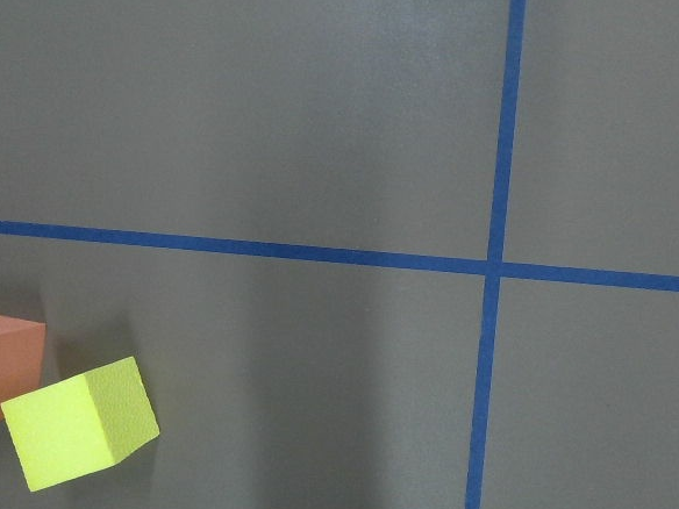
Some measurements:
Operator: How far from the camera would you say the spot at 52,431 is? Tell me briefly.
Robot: About 33.5 cm.
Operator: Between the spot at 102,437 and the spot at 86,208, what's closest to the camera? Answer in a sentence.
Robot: The closer one is the spot at 102,437.
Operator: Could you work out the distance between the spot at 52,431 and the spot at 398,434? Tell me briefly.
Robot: Roughly 22.2 cm.
